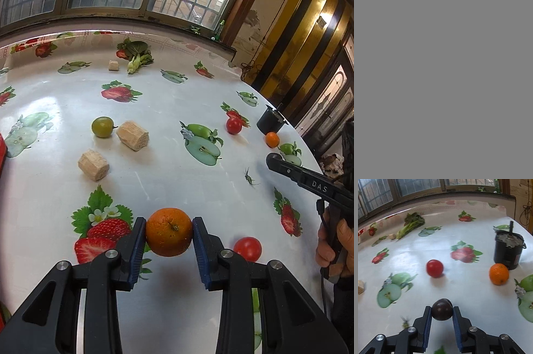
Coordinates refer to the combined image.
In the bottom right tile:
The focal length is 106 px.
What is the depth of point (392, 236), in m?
0.37
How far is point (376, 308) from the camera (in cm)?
17.3
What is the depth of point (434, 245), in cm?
27.6
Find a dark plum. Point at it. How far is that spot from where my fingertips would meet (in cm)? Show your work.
Where the fingertips would meet: at (442, 311), depth: about 12.9 cm
Dark plum: at (442, 312), depth: about 11.2 cm
Forward = object depth - fingertip depth = 11.2 - 12.9 = -1.7 cm
Right of the fingertips: about 0.0 cm
Down from the fingertips: about -0.4 cm
Straight-line distance = sqrt(forward^2 + right^2 + down^2) = sqrt((-1.7)^2 + 0.0^2 + (-0.4)^2) = 1.7 cm
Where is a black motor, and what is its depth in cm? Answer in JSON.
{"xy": [508, 249], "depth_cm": 14.8}
